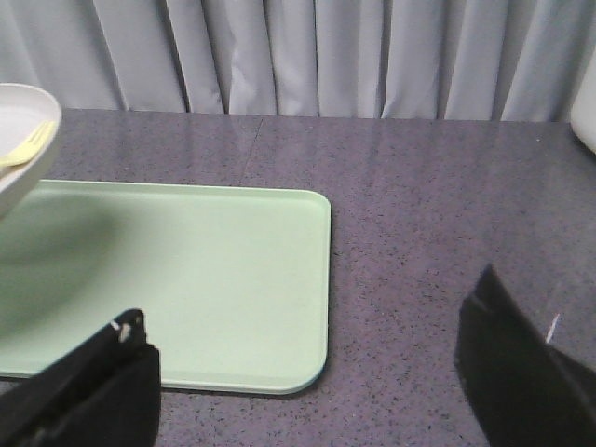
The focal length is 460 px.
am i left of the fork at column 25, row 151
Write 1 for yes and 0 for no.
0
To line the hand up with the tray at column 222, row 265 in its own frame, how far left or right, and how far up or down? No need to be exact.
left 3 in, then down 5 in
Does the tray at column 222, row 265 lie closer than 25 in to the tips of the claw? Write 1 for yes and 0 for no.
1
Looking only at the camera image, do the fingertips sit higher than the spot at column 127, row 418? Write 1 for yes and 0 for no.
1
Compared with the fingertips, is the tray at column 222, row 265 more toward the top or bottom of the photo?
top
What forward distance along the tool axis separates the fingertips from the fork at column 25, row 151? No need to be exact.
11 in
